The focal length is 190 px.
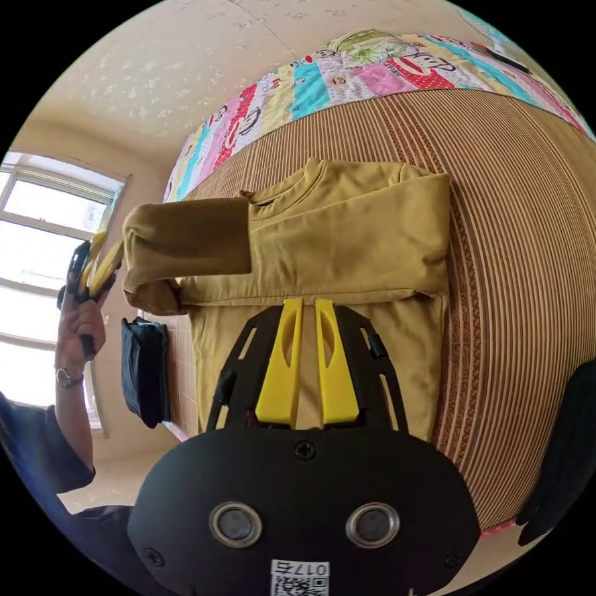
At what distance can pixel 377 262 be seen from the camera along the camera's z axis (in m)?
0.210

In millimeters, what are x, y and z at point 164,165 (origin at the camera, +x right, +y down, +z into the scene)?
(-1169, -1172, 1166)

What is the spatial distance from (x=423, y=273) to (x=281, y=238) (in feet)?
0.723

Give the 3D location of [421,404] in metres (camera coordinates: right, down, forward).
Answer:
(0.139, 0.118, 0.163)

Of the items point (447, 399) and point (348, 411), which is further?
point (447, 399)

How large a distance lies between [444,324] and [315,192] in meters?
0.268

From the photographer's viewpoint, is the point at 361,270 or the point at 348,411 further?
the point at 361,270

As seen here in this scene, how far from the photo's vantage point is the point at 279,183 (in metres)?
0.333

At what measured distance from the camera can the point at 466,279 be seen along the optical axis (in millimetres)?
166

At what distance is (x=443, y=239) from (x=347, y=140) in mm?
273

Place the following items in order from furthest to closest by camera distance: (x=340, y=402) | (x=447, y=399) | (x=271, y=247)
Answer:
(x=271, y=247), (x=447, y=399), (x=340, y=402)

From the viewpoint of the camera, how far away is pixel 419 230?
0.182 meters

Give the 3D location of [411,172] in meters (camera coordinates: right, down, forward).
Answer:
(0.156, -0.177, 0.201)

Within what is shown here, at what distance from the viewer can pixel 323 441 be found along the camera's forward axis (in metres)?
0.045

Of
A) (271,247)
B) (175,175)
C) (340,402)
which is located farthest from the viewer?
(175,175)

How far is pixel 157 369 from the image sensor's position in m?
0.492

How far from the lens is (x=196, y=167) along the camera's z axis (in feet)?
2.261

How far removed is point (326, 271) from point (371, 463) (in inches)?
8.94

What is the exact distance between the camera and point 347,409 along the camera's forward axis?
59mm

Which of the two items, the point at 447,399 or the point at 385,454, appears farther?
the point at 447,399

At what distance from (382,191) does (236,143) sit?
22.53 inches

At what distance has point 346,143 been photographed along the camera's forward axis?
0.922 ft

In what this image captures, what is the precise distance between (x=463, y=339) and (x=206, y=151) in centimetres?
109.8
